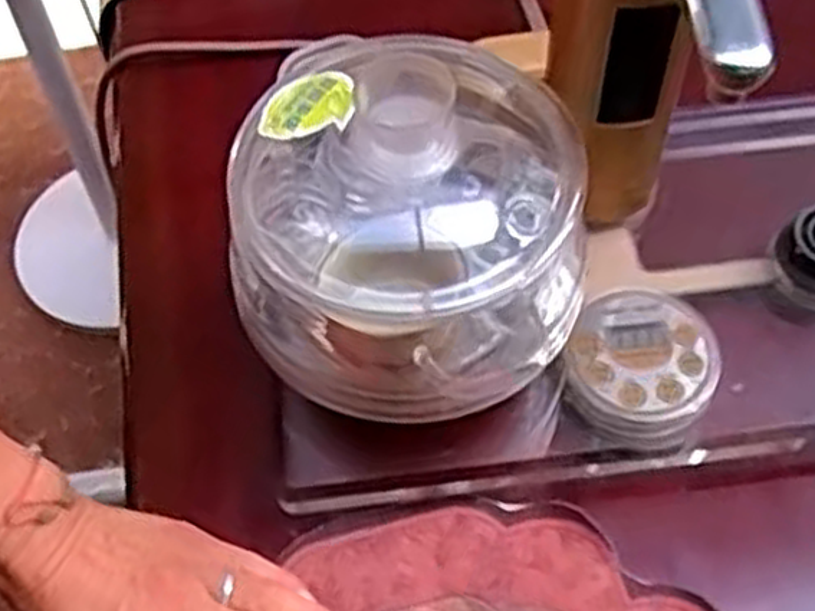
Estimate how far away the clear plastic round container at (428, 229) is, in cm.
46.1
